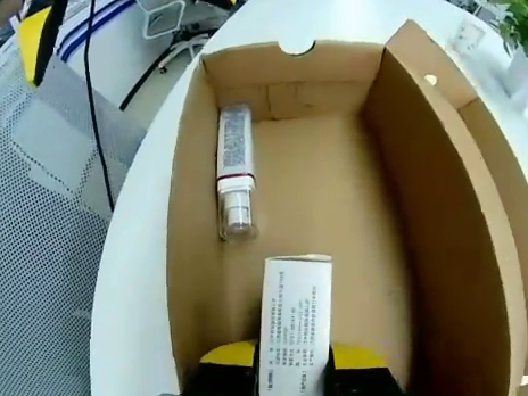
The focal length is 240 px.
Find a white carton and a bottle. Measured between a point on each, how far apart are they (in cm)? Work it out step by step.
White carton: pixel (294, 348), depth ≈ 8.6 cm
Bottle: pixel (234, 172), depth ≈ 16.8 cm
Difference across the image ≈ 9.8 cm
Depth difference = 16.8 - 8.6 = 8.2 cm
Distance = √(difference across the image² + depth difference²) = √(9.8² + 8.2²) = 12.8 cm
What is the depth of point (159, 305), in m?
0.16
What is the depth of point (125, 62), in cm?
111.0
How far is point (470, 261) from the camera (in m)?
0.11
